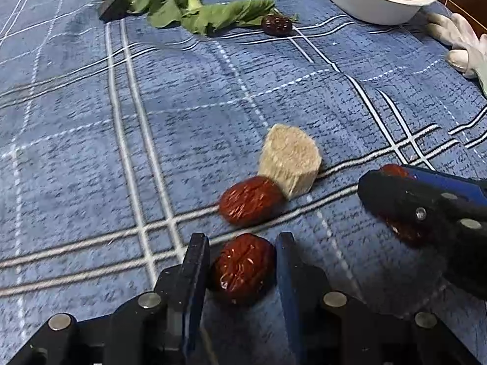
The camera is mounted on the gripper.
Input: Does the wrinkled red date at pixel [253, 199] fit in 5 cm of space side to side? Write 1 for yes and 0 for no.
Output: 1
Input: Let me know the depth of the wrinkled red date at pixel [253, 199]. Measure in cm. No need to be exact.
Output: The wrinkled red date at pixel [253, 199] sits 13 cm from the camera.
